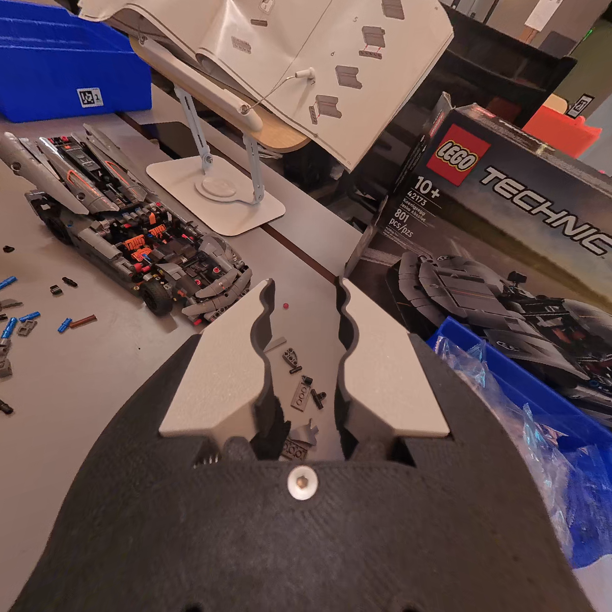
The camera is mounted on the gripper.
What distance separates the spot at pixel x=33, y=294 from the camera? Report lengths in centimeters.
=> That's 28.5 centimeters.
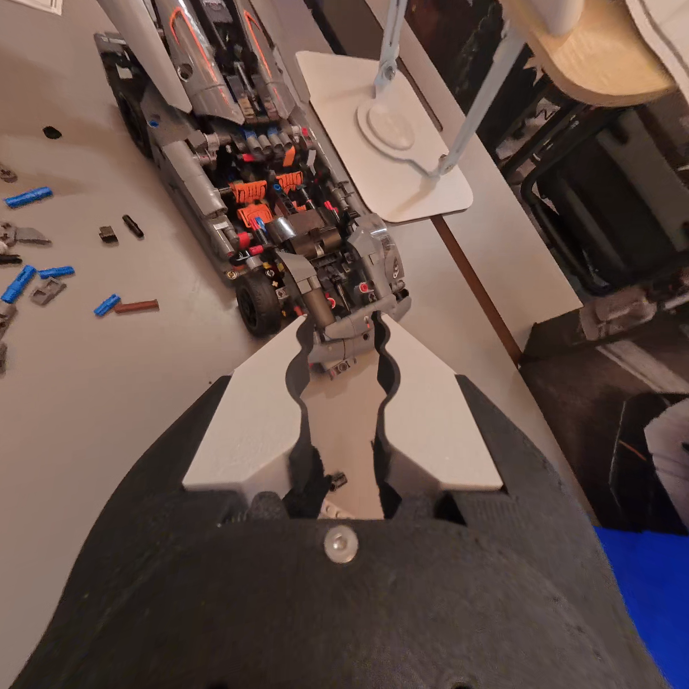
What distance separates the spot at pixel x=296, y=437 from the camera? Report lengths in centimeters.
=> That's 7.2 centimeters.
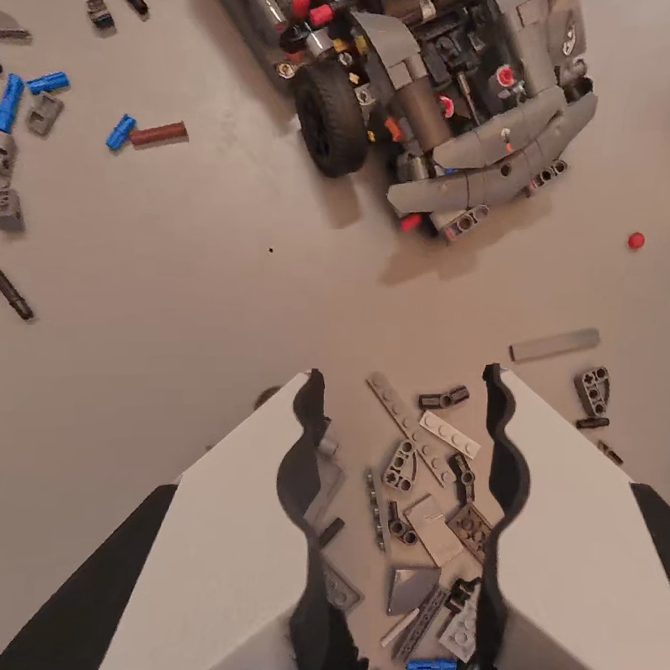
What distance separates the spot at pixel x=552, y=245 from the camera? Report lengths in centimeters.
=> That's 26.1 centimeters.
